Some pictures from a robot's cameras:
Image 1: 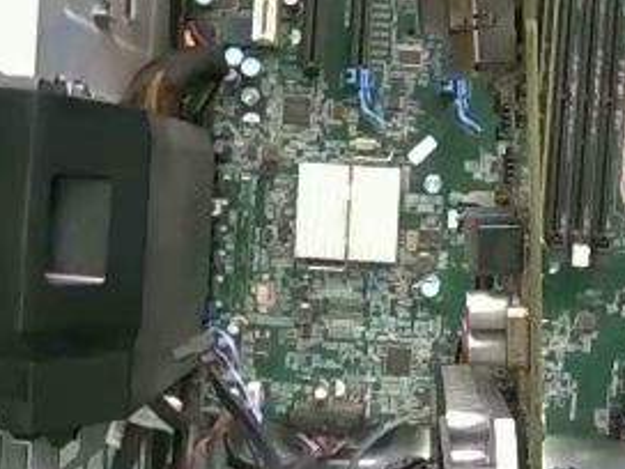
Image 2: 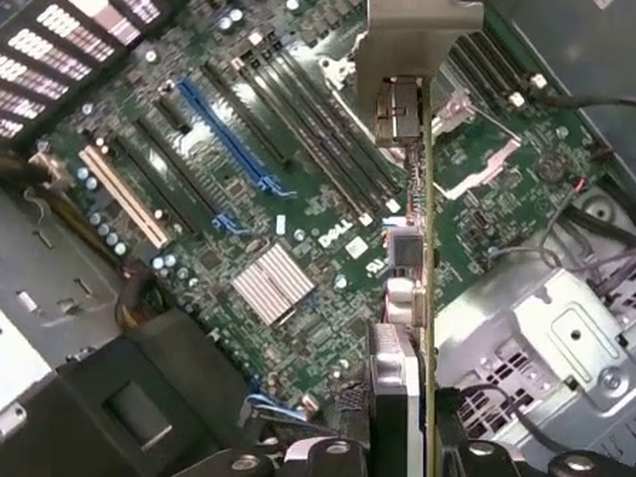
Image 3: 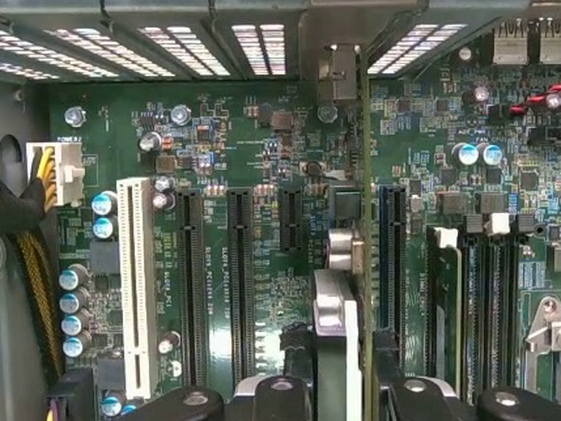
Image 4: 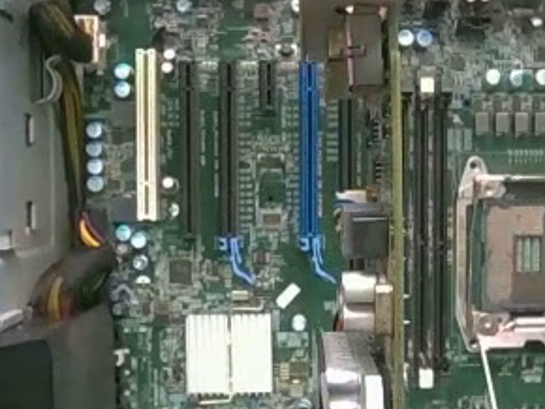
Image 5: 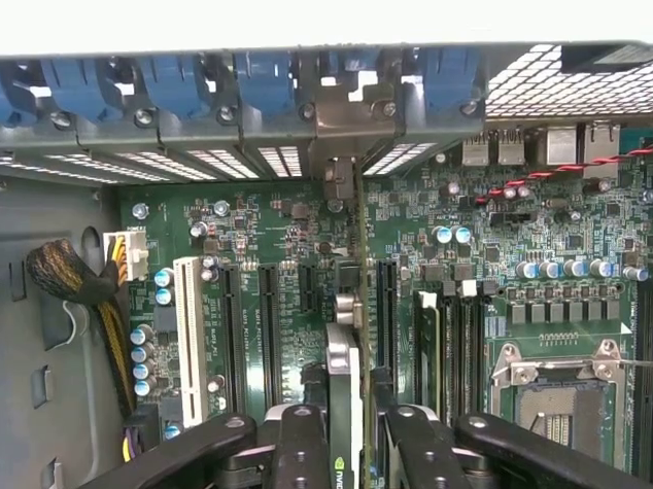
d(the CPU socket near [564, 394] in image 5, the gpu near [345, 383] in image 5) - 15.3 cm.
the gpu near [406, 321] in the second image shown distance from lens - 15.1 cm.
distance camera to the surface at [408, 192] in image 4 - 38.0 cm.
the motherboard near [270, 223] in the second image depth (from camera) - 40.4 cm.
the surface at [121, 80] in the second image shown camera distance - 40.7 cm.
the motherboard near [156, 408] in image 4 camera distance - 38.5 cm.
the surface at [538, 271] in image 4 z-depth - 38.0 cm.
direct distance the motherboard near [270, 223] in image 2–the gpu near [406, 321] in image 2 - 26.2 cm.
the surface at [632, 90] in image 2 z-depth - 31.2 cm.
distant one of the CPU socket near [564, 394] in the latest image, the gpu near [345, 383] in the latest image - The CPU socket.
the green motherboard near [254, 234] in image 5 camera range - 21.0 cm.
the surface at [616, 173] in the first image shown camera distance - 38.2 cm.
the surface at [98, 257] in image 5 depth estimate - 19.4 cm.
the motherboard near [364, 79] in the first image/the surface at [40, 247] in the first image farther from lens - The motherboard near [364, 79] in the first image.
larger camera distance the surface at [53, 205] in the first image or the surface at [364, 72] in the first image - The surface at [364, 72] in the first image.
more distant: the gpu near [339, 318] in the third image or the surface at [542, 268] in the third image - The surface at [542, 268] in the third image.
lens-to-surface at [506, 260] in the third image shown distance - 20.5 cm.
